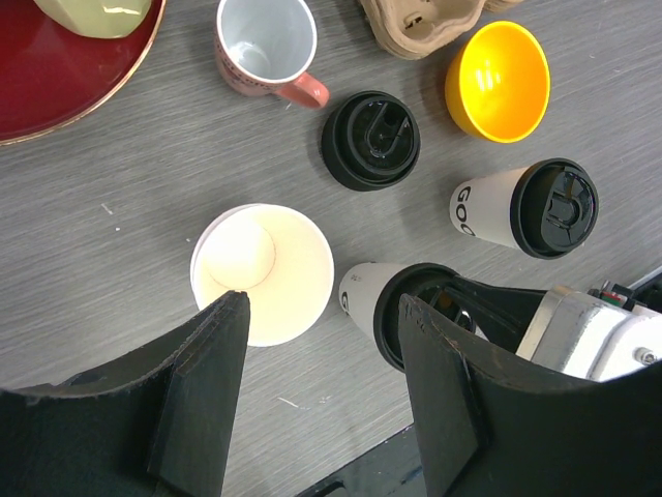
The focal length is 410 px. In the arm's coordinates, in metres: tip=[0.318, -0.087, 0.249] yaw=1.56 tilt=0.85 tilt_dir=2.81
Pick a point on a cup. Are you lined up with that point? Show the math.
Cup: pixel (263, 251)
Where the gripper would land, going straight down: (238, 252)
Gap right in the image ≈ 0.021 m
Gap up in the image ≈ 0.001 m
Image right, in the arm's axes = (cos(yaw), sin(yaw)) = (cos(1.56), sin(1.56)) = (0.011, 1.000)
Image up, in the arm's axes = (-sin(yaw), cos(yaw)) = (-1.000, 0.011)
Move = gap right × image right + gap up × image up = 0.021 × (0.011, 1.000) + 0.001 × (-1.000, 0.011) = (-0.001, 0.021) m
Target = tip + move = (0.318, -0.087) + (-0.001, 0.021) = (0.317, -0.066) m
Length of the move = √((-0.001)² + 0.021²) = 0.021 m
Lined up (within 0.02 m)? 0.021 ≥ 0.02, so no
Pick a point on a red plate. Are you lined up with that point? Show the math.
Red plate: pixel (58, 72)
Where the gripper would land, going straight down: (238, 252)
Gap right in the image ≈ -0.131 m
Gap up in the image ≈ 0.138 m
Image right, in the arm's axes = (cos(yaw), sin(yaw)) = (cos(1.56), sin(1.56)) = (0.011, 1.000)
Image up, in the arm's axes = (-sin(yaw), cos(yaw)) = (-1.000, 0.011)
Move = gap right × image right + gap up × image up = -0.131 × (0.011, 1.000) + 0.138 × (-1.000, 0.011) = (-0.139, -0.129) m
Target = tip + move = (0.318, -0.087) + (-0.139, -0.129) = (0.179, -0.216) m
Length of the move = √((-0.139)² + (-0.129)²) = 0.190 m
Lined up (within 0.02 m)? 0.190 ≥ 0.02, so no
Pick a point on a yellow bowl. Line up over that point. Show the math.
Yellow bowl: pixel (498, 78)
Where the gripper would land, going straight down: (238, 252)
Gap right in the image ≈ 0.266 m
Gap up in the image ≈ 0.176 m
Image right, in the arm's axes = (cos(yaw), sin(yaw)) = (cos(1.56), sin(1.56)) = (0.011, 1.000)
Image up, in the arm's axes = (-sin(yaw), cos(yaw)) = (-1.000, 0.011)
Move = gap right × image right + gap up × image up = 0.266 × (0.011, 1.000) + 0.176 × (-1.000, 0.011) = (-0.173, 0.268) m
Target = tip + move = (0.318, -0.087) + (-0.173, 0.268) = (0.145, 0.181) m
Length of the move = √((-0.173)² + 0.268²) = 0.319 m
Lined up to begin with (within 0.02 m)? 0.319 ≥ 0.02, so no
